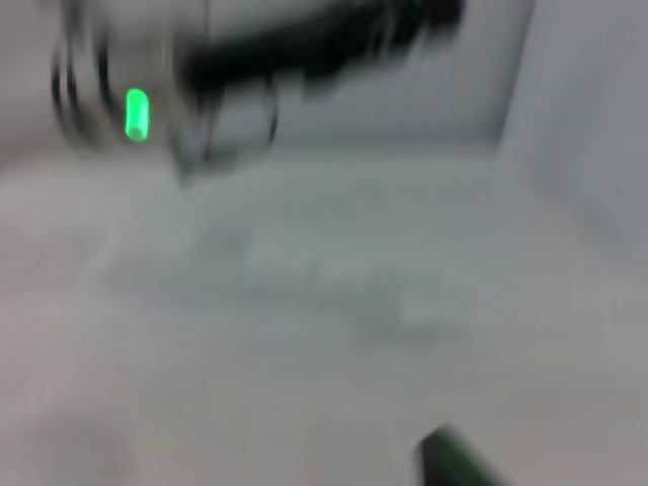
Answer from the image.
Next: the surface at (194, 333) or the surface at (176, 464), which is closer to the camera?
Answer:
the surface at (176, 464)
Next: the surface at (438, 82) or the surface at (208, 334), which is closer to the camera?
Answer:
the surface at (208, 334)
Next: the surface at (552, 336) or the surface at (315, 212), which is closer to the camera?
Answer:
the surface at (552, 336)
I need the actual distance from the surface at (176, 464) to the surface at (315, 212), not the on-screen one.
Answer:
~15.2 inches
